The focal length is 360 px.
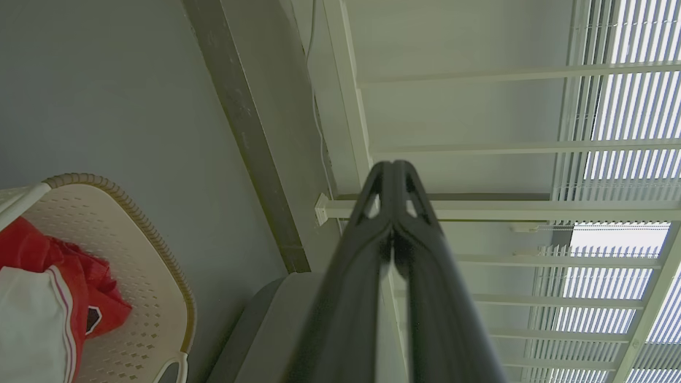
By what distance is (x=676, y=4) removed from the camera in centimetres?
63.2

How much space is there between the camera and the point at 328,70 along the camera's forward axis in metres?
1.05

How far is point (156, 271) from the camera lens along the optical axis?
480 millimetres

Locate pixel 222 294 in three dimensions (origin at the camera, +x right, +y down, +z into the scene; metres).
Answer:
(-0.246, 0.215, 0.802)

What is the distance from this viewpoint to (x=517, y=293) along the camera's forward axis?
47.27 inches

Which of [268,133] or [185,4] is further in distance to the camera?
[268,133]

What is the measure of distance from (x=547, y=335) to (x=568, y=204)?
0.57 meters

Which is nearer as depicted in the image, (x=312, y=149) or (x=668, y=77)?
(x=668, y=77)

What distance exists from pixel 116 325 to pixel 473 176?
3.185ft

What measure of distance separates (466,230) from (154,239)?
0.95 metres

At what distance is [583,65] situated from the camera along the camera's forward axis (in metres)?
0.76

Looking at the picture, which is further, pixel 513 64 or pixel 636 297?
pixel 636 297

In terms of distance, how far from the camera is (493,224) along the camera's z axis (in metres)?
1.12

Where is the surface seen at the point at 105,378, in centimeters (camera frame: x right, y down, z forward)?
(-28.6, 22.7, 47.5)

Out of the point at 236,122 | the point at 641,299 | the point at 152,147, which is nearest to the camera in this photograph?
the point at 152,147

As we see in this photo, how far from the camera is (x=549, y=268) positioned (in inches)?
43.00

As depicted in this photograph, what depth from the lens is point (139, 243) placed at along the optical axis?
0.45 m

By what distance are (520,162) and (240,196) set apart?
82.5 centimetres

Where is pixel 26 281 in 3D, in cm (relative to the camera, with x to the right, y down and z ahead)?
(-31.1, 8.9, 38.1)

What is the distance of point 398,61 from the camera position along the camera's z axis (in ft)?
3.24

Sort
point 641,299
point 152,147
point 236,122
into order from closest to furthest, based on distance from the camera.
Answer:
point 152,147, point 236,122, point 641,299

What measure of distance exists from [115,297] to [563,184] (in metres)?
1.05

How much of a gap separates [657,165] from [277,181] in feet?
3.27
